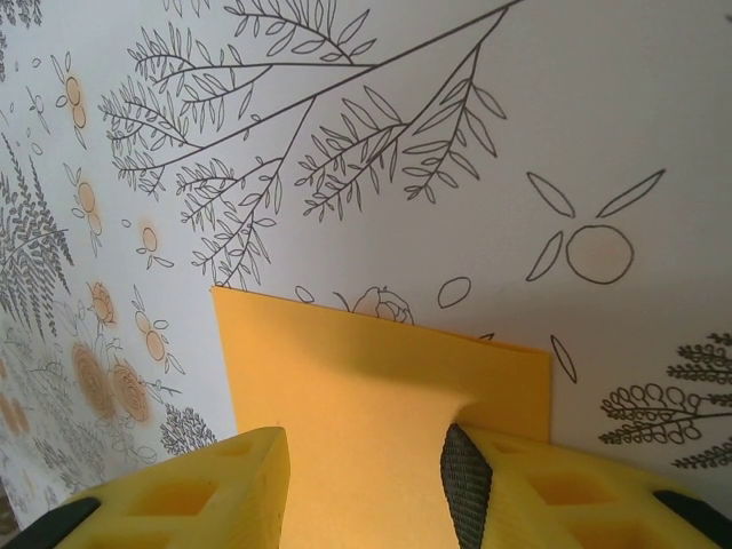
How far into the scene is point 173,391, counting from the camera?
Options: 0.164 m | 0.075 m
0.164 m
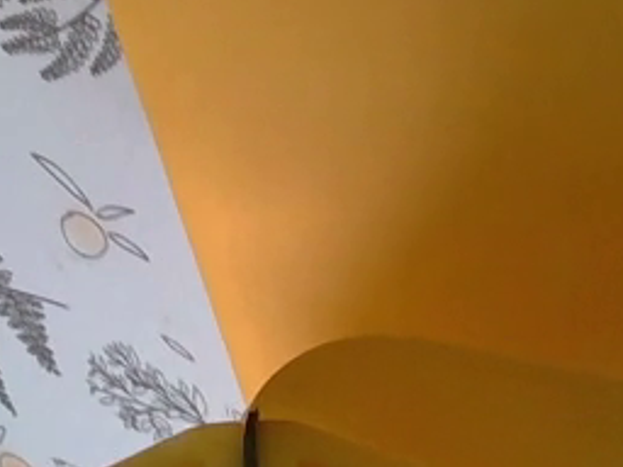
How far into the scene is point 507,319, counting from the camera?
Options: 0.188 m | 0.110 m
0.110 m
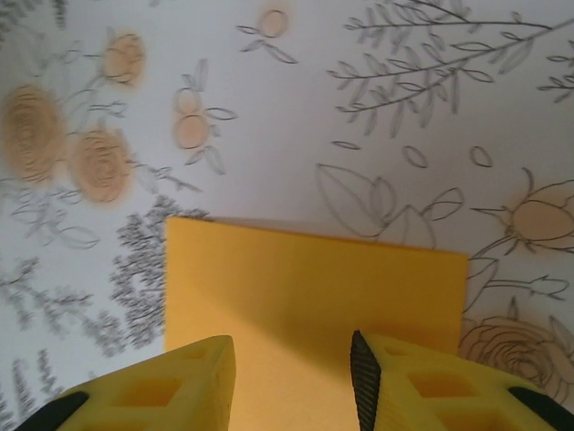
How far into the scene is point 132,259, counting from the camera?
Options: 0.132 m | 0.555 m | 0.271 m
0.132 m
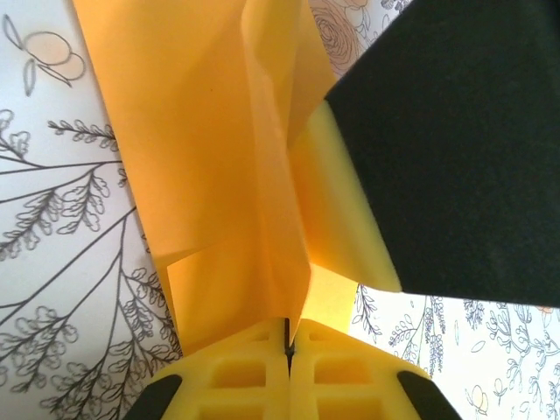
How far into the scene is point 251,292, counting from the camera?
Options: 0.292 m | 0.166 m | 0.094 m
0.094 m
